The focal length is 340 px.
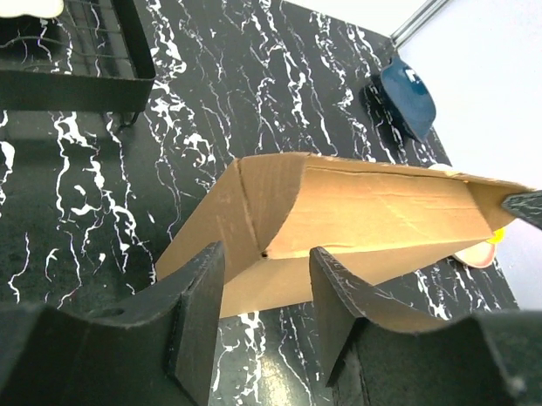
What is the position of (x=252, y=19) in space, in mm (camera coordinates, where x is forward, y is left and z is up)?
(564, 30, 304)

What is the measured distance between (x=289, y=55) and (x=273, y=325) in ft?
1.438

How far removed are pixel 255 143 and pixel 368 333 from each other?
0.406 m

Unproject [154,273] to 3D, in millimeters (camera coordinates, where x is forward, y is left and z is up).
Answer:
(321, 111, -67)

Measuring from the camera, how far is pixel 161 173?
1.204 feet

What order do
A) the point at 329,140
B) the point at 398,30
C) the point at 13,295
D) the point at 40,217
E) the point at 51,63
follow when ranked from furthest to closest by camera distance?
1. the point at 398,30
2. the point at 329,140
3. the point at 51,63
4. the point at 40,217
5. the point at 13,295

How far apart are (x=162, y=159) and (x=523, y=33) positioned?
73.7cm

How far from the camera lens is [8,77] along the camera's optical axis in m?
0.258

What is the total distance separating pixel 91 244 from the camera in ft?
0.994

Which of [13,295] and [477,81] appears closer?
[13,295]

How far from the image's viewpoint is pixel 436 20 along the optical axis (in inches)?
31.42

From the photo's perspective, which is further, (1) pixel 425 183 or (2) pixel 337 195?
(1) pixel 425 183

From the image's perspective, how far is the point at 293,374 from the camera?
352 millimetres

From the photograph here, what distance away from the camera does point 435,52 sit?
80.5cm

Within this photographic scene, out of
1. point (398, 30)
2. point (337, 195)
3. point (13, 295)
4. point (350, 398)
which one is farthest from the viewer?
point (398, 30)

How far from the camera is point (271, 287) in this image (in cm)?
24.7

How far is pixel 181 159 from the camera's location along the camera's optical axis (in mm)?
388

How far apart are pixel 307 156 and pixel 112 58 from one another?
347 mm

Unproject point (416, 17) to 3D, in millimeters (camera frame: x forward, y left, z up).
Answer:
(824, -354, 451)

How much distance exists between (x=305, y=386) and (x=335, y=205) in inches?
9.56

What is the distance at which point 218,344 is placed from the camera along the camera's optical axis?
32.5 cm

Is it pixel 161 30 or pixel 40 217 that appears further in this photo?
pixel 161 30

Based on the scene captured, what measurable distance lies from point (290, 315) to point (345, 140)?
1.017 feet
